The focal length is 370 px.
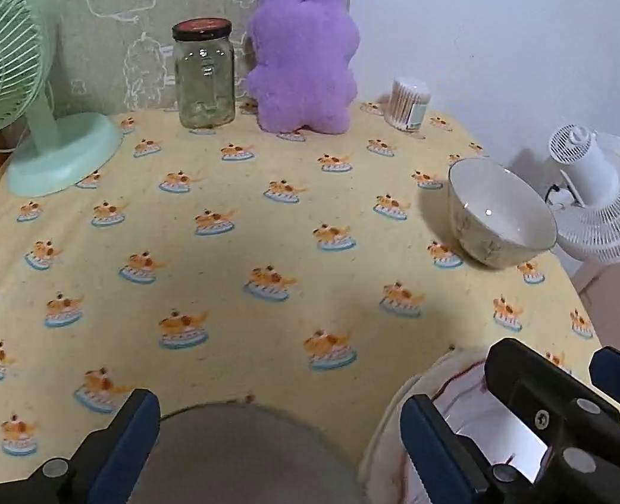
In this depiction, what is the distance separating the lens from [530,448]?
207mm

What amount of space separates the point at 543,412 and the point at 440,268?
278 mm

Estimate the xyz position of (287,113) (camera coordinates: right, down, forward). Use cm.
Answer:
(-2.5, -17.2, 43.0)

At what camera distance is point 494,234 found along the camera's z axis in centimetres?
28.4

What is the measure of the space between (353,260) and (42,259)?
0.304 metres

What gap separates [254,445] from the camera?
0.149 m

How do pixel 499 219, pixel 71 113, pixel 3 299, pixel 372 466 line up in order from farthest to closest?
1. pixel 71 113
2. pixel 499 219
3. pixel 3 299
4. pixel 372 466

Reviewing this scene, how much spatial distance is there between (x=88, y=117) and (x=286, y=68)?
282 mm

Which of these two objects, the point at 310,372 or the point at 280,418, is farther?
the point at 310,372

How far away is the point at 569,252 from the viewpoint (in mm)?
620

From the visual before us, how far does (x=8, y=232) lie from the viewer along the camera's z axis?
305 millimetres

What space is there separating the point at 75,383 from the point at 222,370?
118mm

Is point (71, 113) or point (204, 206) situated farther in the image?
point (71, 113)

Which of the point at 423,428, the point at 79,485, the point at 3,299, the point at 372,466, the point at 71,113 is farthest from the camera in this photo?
the point at 71,113

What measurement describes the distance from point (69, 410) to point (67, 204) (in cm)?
23.6

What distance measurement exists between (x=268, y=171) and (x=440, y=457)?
1.179 ft

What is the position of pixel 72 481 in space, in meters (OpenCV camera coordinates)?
(-0.055, 0.052, 0.059)

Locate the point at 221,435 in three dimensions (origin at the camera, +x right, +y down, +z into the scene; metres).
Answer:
(-0.040, 0.085, 0.150)

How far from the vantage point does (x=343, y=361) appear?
0.877 feet

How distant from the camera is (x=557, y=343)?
303mm

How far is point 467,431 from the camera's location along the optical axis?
8.37 inches

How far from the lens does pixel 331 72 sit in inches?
15.93

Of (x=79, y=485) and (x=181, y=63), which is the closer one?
(x=79, y=485)
